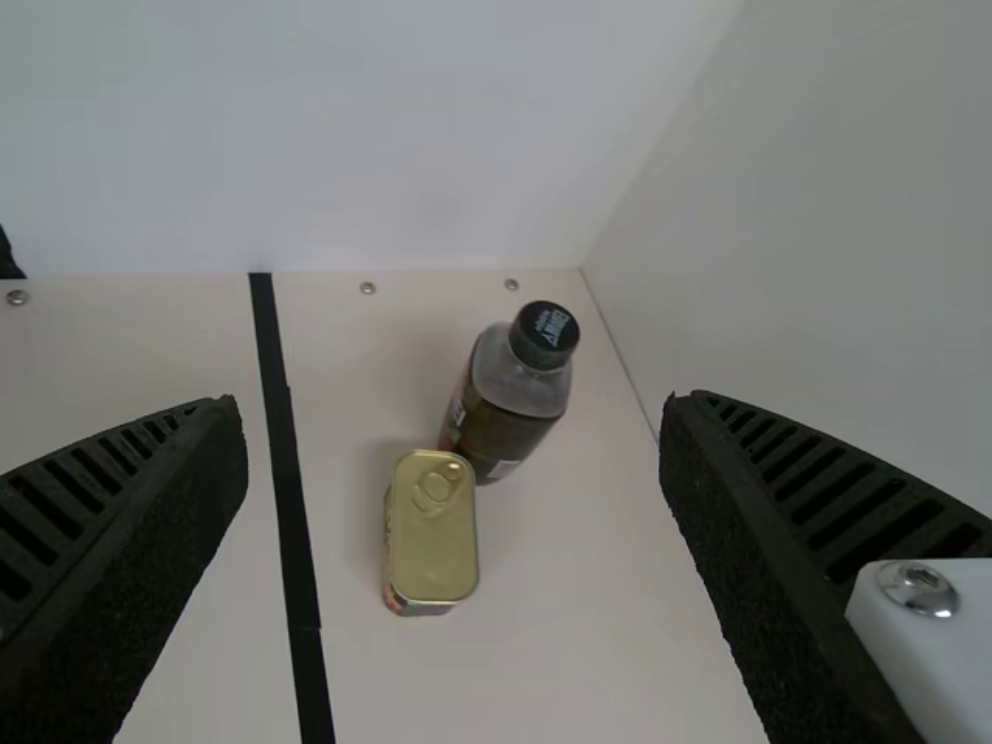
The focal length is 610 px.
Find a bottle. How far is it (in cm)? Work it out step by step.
Position in the image: (512, 394)
Opposite edges: (466, 372), (563, 413)
Size in pixels = √((563 - 466)² + (413 - 372)²) = 105 px
True size ≈ 6.5 cm
Distance = focal length × true size / size in pixels = 610 × 6.5 / 105 = 37.8 cm
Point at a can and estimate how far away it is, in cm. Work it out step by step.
Position in the image: (431, 543)
Opposite edges: (385, 533), (476, 533)
Size in pixels = 476 - 385 = 91 px
True size ≈ 5.8 cm
Distance = focal length × true size / size in pixels = 610 × 5.8 / 91 = 38.9 cm
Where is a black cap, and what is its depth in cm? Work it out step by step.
Position in the image: (546, 329)
Opposite edges: (530, 364), (559, 306)
Size in pixels = √((559 - 530)² + (364 - 306)²) = 65 px
True size ≈ 3.9 cm
Distance = focal length × true size / size in pixels = 610 × 3.9 / 65 = 36.6 cm
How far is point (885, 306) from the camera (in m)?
0.35
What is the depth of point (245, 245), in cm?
48.6
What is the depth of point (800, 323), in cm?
40.5
